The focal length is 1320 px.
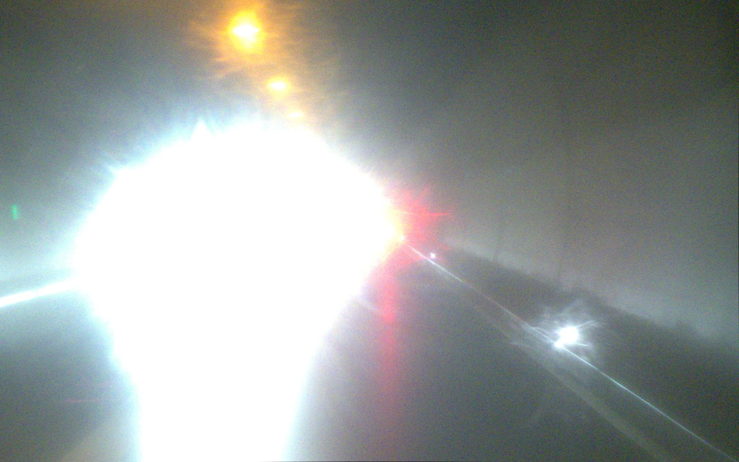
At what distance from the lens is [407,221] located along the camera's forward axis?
29.4 metres

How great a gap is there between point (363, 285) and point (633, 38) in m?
13.6

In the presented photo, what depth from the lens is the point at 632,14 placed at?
53.2 ft

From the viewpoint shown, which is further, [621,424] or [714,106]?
[714,106]

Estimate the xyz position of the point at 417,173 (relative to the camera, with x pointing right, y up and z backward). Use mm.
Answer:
(1102, 1152, -29118)

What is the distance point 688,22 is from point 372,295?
15.7m

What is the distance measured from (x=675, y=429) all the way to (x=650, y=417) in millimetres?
709

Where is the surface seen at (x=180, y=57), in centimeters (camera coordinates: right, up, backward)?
(-438, 393, -3093)

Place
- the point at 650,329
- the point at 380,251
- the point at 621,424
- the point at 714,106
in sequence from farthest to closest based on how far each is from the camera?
the point at 380,251, the point at 650,329, the point at 714,106, the point at 621,424

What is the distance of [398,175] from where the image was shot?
2909cm

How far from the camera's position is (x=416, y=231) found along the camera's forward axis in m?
29.1

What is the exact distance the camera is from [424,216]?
2934 cm

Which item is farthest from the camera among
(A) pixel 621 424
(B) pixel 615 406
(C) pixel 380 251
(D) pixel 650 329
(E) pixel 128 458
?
(C) pixel 380 251

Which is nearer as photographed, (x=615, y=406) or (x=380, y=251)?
(x=615, y=406)

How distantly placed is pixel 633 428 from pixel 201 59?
22.9 m

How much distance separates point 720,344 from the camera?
1261cm

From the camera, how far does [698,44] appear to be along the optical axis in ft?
45.3

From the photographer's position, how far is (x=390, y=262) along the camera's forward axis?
29.2m

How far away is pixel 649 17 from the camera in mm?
15574

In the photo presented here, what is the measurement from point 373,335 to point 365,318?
0.48 m

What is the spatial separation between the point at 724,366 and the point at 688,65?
13.0ft

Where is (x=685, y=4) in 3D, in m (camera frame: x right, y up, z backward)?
(3.37, 2.34, -13.97)

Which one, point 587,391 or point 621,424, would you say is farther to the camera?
point 587,391
